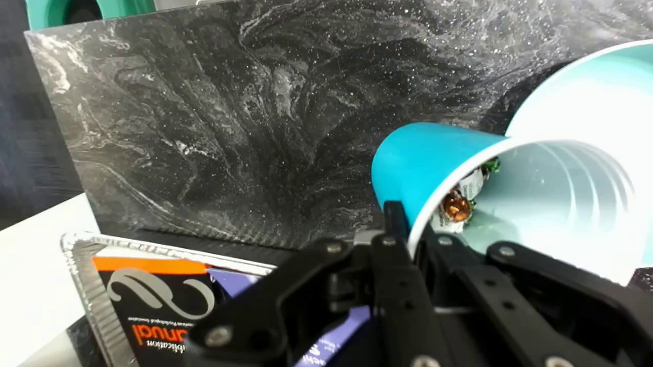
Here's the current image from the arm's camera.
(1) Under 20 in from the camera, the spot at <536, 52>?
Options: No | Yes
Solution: Yes
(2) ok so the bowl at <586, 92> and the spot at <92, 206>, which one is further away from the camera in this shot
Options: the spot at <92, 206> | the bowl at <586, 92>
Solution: the spot at <92, 206>
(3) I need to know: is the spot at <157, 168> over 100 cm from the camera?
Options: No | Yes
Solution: No
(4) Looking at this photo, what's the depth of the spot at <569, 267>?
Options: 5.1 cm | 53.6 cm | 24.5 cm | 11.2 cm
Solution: 11.2 cm
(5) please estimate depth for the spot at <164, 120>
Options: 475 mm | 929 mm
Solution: 475 mm
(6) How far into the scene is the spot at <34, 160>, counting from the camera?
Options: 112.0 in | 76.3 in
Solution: 76.3 in
